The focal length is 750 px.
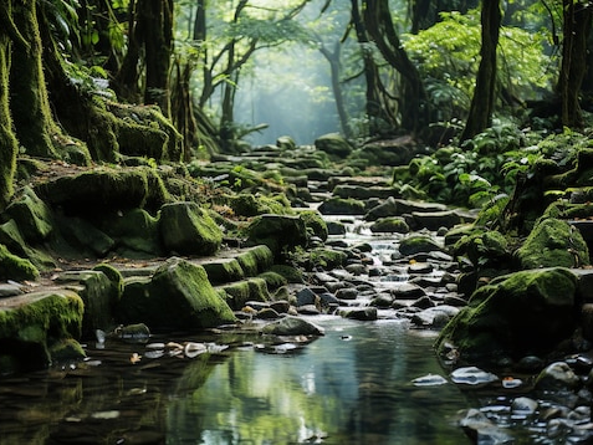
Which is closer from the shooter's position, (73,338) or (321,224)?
(73,338)

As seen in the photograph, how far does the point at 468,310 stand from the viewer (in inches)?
250

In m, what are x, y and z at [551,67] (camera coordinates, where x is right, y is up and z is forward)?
(8.99, 5.46, 26.68)

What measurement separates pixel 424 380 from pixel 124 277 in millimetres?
3402

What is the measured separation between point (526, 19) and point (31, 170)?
29.2 m

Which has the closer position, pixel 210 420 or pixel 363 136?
pixel 210 420

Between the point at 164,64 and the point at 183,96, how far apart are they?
7.39ft

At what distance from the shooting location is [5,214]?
728 cm

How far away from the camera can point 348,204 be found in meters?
17.3

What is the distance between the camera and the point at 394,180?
20.2 meters

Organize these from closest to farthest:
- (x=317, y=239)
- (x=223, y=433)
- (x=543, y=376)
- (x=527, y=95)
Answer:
(x=223, y=433) < (x=543, y=376) < (x=317, y=239) < (x=527, y=95)

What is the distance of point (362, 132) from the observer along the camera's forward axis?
107 feet

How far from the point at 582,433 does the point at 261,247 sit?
20.4 feet

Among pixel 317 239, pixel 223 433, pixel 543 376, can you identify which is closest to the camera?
pixel 223 433

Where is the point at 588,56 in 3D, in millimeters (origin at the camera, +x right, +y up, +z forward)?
(8591, 4881, 22236)

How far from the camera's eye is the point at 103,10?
1521 centimetres

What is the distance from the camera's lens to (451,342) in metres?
6.22

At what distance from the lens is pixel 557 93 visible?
2044 cm

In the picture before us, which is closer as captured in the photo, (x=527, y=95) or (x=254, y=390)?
(x=254, y=390)

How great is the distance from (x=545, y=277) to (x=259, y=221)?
5.29m

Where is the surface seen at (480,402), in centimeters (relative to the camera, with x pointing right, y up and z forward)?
(114, -111, 468)

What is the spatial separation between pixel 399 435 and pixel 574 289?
242cm

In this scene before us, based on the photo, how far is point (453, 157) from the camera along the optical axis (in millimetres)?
17794
